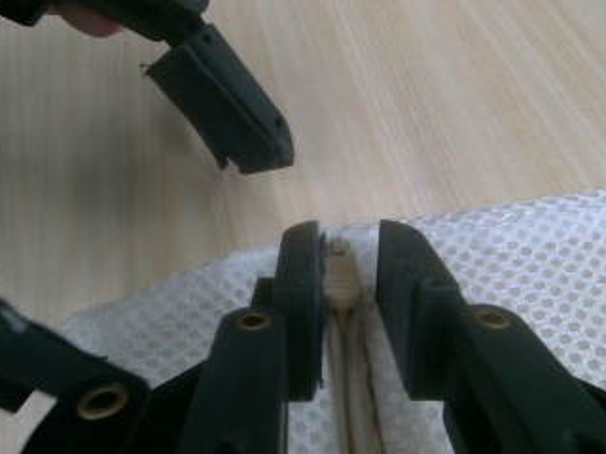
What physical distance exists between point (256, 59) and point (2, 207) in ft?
0.33

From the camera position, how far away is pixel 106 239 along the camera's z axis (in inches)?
5.26

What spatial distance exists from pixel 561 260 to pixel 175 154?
0.13m

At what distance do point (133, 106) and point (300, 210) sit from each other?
75 mm

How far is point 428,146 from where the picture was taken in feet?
0.45

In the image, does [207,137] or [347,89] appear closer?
[207,137]

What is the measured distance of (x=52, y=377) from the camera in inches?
2.99

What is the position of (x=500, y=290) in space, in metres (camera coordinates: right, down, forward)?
(0.058, 0.018, 0.118)

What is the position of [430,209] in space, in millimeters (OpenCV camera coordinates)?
(40, -6, 128)

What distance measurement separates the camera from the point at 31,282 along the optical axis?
5.08 inches

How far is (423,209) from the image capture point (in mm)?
128

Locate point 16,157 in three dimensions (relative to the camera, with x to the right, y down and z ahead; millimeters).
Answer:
(-101, -24, 147)

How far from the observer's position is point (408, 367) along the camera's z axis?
0.07 metres

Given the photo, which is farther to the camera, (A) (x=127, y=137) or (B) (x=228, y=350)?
(A) (x=127, y=137)

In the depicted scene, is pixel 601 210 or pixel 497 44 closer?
pixel 601 210

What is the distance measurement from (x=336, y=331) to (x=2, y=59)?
0.17 m

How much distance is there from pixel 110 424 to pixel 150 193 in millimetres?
97

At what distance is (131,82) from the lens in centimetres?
15.6

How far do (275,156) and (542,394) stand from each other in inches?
3.57

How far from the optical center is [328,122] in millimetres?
142

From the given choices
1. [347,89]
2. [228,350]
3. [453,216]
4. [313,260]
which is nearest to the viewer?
[228,350]

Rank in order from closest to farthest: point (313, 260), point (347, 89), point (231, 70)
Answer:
point (313, 260) → point (231, 70) → point (347, 89)

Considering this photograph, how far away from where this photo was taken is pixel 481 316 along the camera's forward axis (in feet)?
0.22
